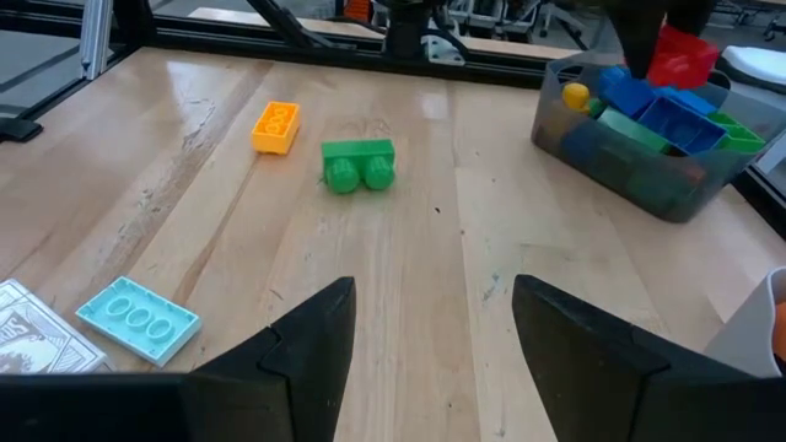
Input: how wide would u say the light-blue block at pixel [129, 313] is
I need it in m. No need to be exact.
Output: 0.03
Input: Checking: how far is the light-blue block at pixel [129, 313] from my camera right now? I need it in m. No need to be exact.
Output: 0.23
